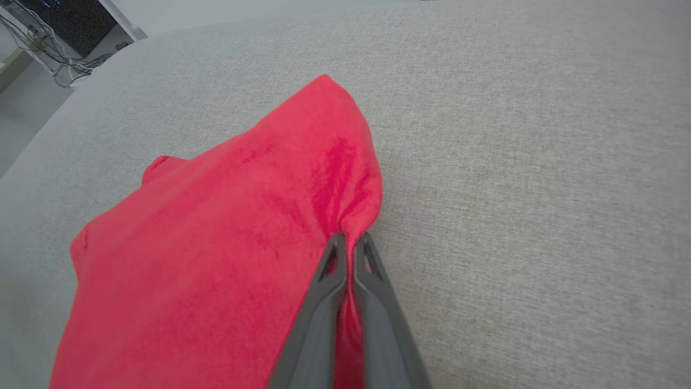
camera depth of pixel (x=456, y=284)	13.2 cm
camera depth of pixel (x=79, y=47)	128.7 cm
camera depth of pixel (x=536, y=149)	15.4 cm
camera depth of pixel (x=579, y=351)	10.8 cm
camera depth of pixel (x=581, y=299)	11.6 cm
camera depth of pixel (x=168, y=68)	36.0 cm
